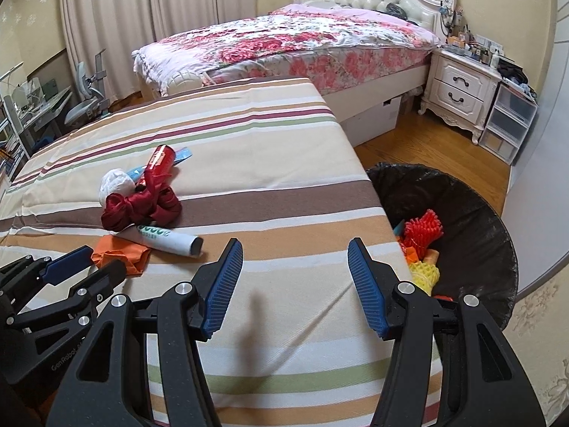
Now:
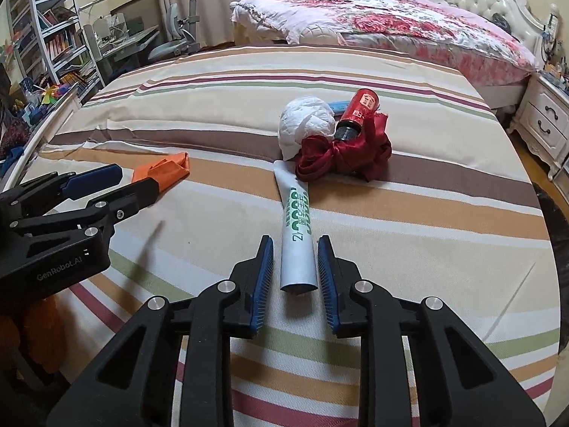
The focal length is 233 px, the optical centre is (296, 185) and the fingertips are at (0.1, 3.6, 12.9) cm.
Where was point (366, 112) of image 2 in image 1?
[153, 170]
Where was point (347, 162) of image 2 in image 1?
[138, 219]
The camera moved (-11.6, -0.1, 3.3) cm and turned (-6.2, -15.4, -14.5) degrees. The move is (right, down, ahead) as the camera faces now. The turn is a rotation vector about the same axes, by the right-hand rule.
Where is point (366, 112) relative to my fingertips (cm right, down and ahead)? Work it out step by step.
Match in image 1: (153, 170)
Lens distortion: too large to triangulate
Estimated depth ≈ 17.0 cm
Right of the camera ≈ 5.5 cm
Down from the camera ≈ -5.7 cm
Offset = (right, down, depth) − fingertips = (5.5, -5.7, 17.0) − (0.1, 3.6, 12.9) = (5.4, -9.3, 4.1) cm
If I closed now, would that point be between the fingertips? no
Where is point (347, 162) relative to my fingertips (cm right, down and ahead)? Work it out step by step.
Match in image 1: (138, 219)
Lens distortion: too large to triangulate
Estimated depth ≈ 14.0 cm
Right of the camera = (x − centre x) × depth ÷ focal length = (347 − 296) × 14.0 ÷ 233 = 3.1 cm
Down from the camera = (y − centre y) × depth ÷ focal length = (162 − 185) × 14.0 ÷ 233 = -1.4 cm
Offset = (right, down, depth) − fingertips = (3.1, -1.4, 14.0) − (0.1, 3.6, 12.9) = (3.0, -5.0, 1.1) cm
If I closed now, would that point be between the fingertips? no
